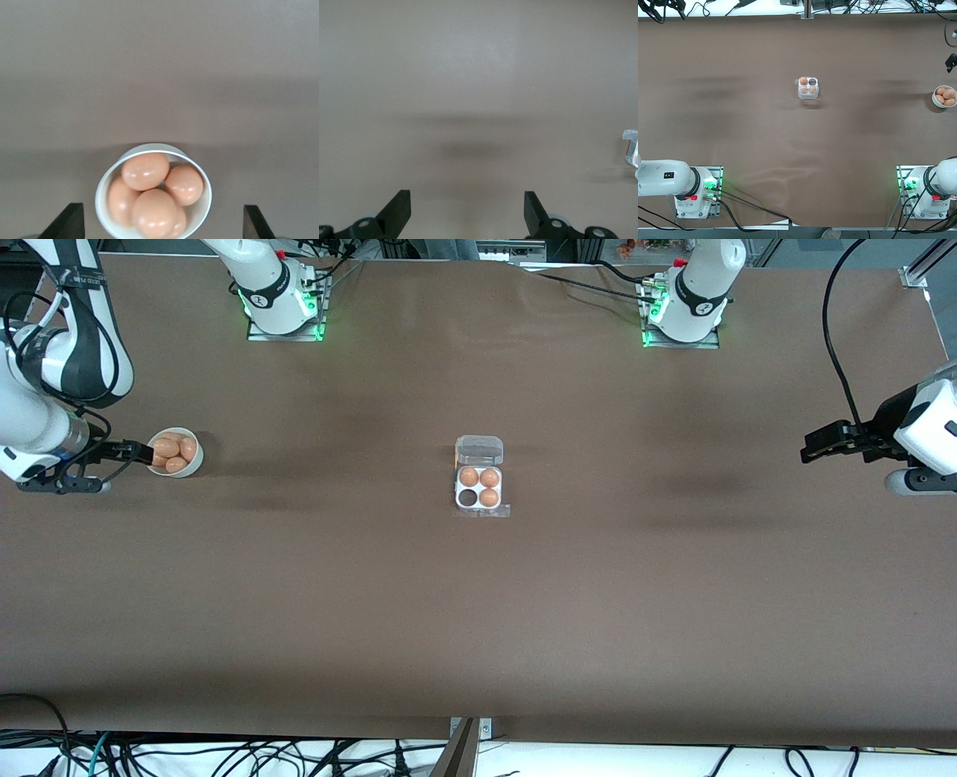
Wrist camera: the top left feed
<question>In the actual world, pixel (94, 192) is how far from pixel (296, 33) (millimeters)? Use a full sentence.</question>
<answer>The segment joining pixel (94, 192) and pixel (296, 33) has a length of 291 millimeters.</answer>
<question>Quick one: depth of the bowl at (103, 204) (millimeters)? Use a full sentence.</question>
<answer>The camera sees the bowl at (103, 204) at a depth of 291 millimeters.</answer>
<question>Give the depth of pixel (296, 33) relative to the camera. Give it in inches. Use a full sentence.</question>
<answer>The distance between the lens and pixel (296, 33) is 10.9 inches.</answer>
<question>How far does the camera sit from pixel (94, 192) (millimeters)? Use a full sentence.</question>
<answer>Along the camera's viewing axis, pixel (94, 192) is 329 millimeters out.</answer>
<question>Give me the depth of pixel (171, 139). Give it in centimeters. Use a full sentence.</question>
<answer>The z-distance from the camera to pixel (171, 139) is 31.1 centimeters.</answer>
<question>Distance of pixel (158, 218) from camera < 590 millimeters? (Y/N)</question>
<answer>Y.</answer>
